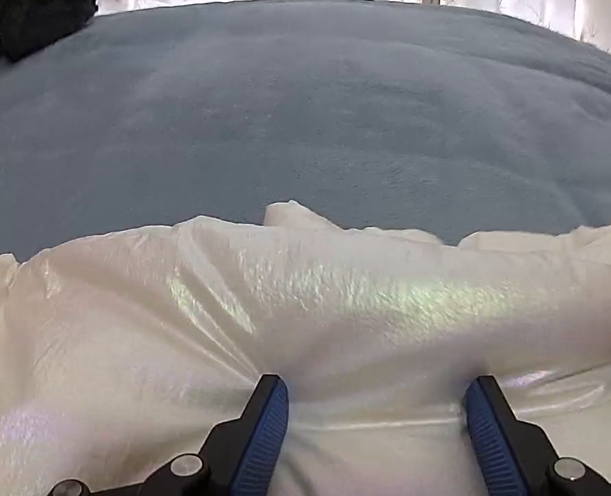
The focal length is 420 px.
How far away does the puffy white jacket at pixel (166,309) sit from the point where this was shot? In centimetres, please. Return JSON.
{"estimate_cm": 14.1}
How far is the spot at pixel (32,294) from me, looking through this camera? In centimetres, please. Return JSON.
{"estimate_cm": 15.4}
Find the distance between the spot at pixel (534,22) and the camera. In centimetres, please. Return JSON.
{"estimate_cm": 87.0}
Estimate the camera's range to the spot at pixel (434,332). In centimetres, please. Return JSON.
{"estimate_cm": 12.1}
